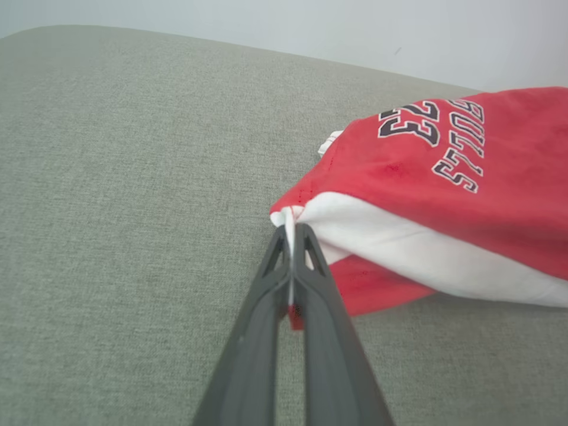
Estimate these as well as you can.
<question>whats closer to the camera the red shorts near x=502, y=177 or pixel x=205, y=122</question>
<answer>the red shorts near x=502, y=177</answer>
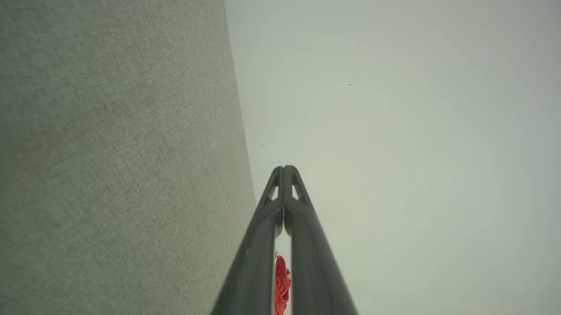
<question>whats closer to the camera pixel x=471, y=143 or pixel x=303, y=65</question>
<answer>pixel x=471, y=143</answer>
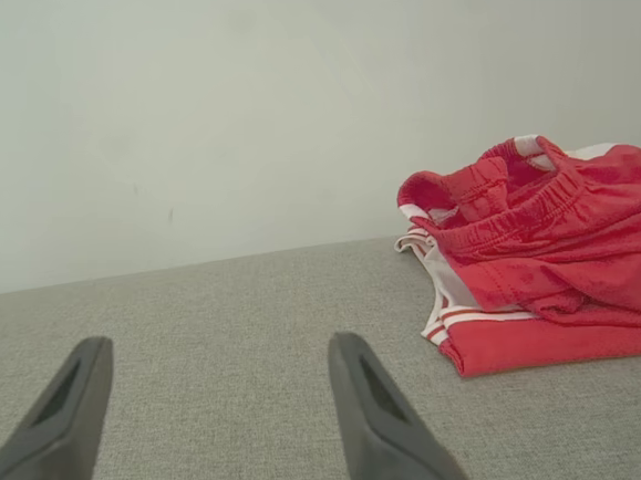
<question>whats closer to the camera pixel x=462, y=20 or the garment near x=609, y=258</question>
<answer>the garment near x=609, y=258</answer>
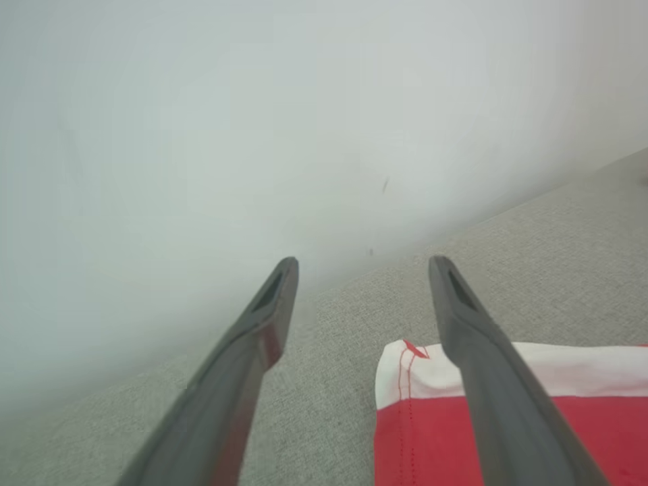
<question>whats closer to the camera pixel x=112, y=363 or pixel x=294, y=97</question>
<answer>pixel x=294, y=97</answer>
